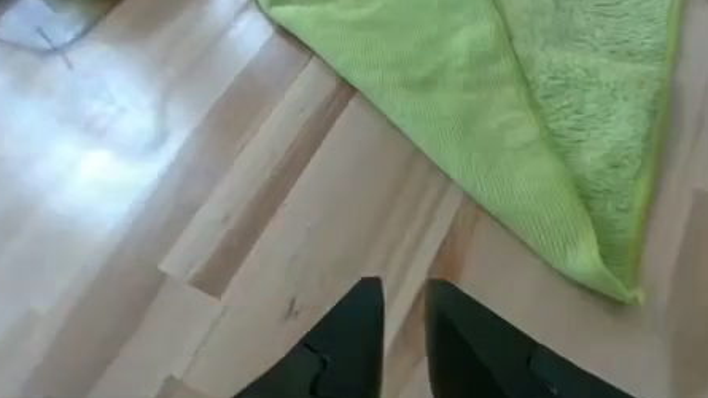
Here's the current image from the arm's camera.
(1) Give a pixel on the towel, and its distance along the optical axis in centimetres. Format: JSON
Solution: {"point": [521, 67], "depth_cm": 29.9}
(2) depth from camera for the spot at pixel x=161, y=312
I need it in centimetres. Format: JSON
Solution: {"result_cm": 25.9}
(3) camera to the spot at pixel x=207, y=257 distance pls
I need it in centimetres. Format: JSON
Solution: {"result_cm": 27.2}
